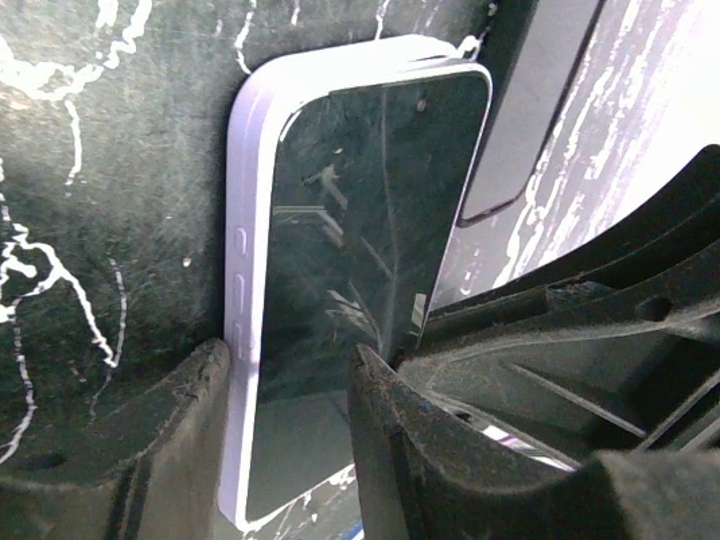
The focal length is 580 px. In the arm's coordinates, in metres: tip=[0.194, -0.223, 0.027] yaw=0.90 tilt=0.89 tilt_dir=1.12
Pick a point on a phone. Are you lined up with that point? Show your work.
Phone: pixel (354, 128)
Where the gripper would land, going straight down: (285, 352)
Error right in the image: about 0.018 m
Error up in the image: about 0.056 m
Image right, in the arm's axes = (cos(yaw), sin(yaw)) = (cos(0.90), sin(0.90)) = (0.622, 0.783)
Image up, in the arm's axes = (-sin(yaw), cos(yaw)) = (-0.783, 0.622)
Move = error right * image right + error up * image up = 0.018 * (0.622, 0.783) + 0.056 * (-0.783, 0.622) = (-0.033, 0.049) m
Target = tip + move = (0.194, -0.223) + (-0.033, 0.049) = (0.161, -0.174) m
Length of the move = sqrt((-0.033)^2 + 0.049^2) = 0.059 m
Lined up (within 0.02 m)? 0.059 >= 0.02, so no
